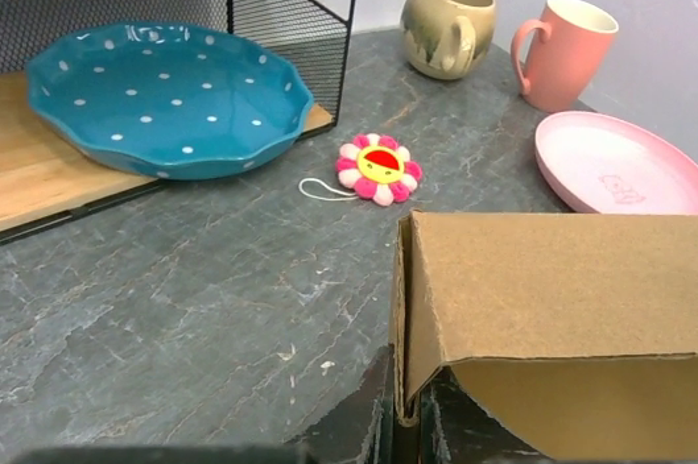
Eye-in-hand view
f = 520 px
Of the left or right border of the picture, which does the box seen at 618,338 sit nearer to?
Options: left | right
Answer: right
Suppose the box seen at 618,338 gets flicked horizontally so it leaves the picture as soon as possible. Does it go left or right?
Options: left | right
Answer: right
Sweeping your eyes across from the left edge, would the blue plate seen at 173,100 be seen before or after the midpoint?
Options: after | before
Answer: before
